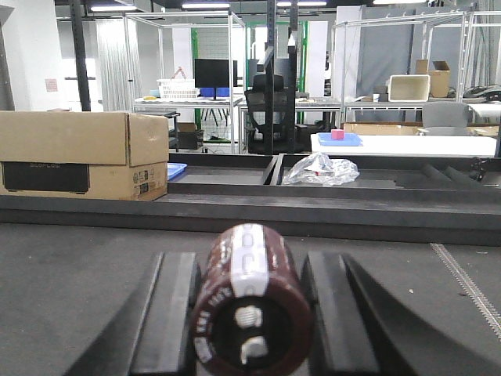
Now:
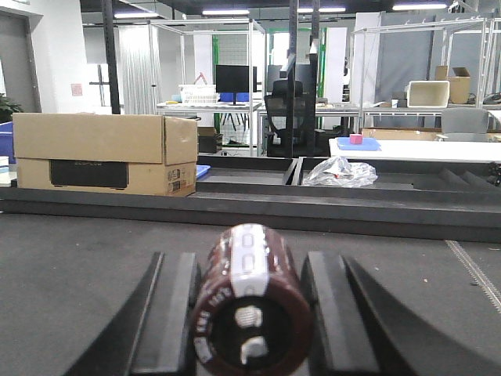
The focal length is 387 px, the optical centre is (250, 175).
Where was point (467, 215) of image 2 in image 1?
[453, 216]
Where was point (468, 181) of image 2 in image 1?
[451, 177]
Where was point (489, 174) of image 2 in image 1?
[471, 169]
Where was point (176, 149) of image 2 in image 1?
[142, 148]
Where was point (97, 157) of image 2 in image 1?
[54, 159]
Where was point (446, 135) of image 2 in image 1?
[427, 129]
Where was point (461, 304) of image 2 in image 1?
[450, 318]
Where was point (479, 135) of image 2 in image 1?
[459, 128]
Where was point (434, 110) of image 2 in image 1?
[415, 104]
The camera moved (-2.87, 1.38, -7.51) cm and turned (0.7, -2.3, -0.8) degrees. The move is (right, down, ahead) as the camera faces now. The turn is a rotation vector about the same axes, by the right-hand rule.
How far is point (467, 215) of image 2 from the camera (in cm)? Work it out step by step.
Same point in image 1: (453, 216)
Lens distortion: small
Without the rotation = (453, 216) rotated by (-0.7, 2.3, 0.8) degrees = (473, 225)
Parallax in y = 225 - 215 = 10 px
Pixels from centre = 225 - 175 = 50 px
Depth = (focal length * move down - pixels from centre * move ahead) / parallax = (387 * 1.38 - 50 * (-7.51)) / 10 = (534.06 - (-375.5)) / 10 = 909.56 / 10 = 91.0 cm
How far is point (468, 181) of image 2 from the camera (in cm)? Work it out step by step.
Same point in image 1: (451, 177)
Lens distortion: small
Without the rotation = (451, 177) rotated by (-0.7, 2.3, 0.8) degrees = (471, 185)
Parallax in y = 185 - 181 = 4 px, too small to triangulate
Estimated depth ≈ 157.8 cm
